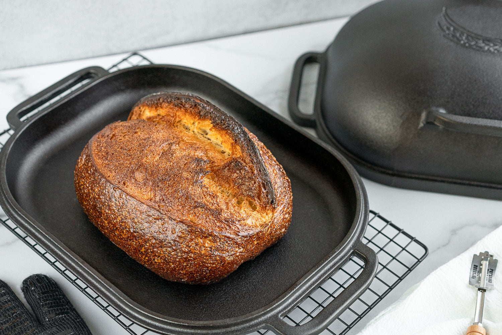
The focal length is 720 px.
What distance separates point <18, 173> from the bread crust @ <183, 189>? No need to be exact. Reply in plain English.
My estimate is 198 mm.
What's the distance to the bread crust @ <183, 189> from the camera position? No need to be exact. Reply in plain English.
Estimated at 633 mm.
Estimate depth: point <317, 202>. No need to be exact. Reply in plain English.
It's 721 mm away.
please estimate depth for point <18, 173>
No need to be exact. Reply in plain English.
I'd estimate 725 mm.
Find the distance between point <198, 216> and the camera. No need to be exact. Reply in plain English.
624 mm from the camera.
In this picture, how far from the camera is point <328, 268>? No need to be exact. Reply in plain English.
About 621 mm from the camera.
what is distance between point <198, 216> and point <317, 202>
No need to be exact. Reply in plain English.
They're about 148 mm apart.
